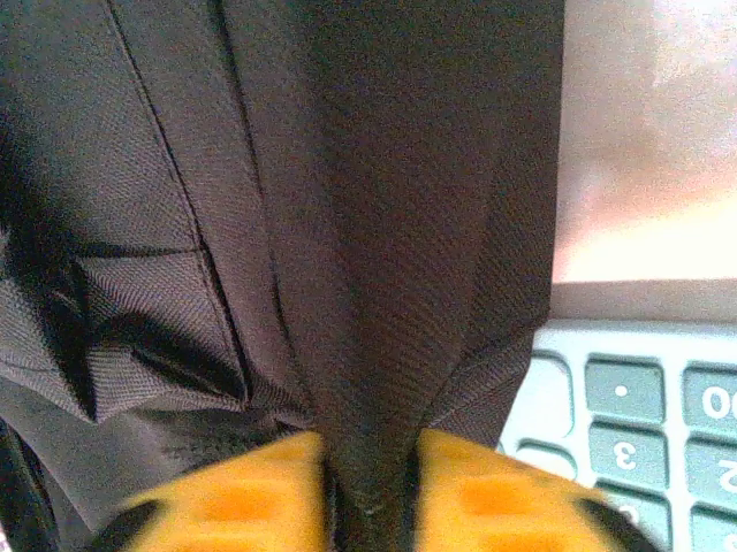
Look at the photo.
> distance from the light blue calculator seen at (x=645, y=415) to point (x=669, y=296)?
It comes to 0.034 meters.
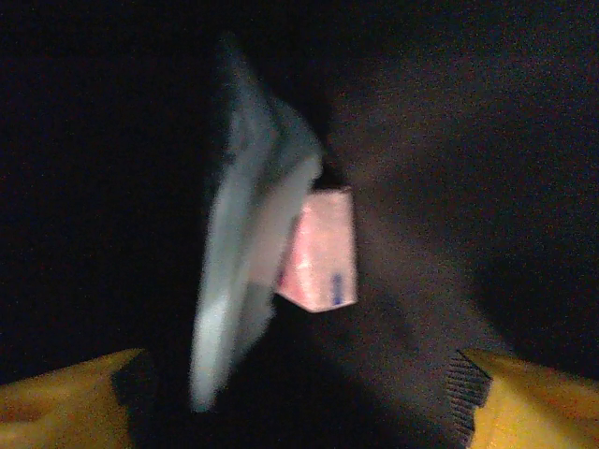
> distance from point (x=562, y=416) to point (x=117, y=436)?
It comes to 0.085 meters.
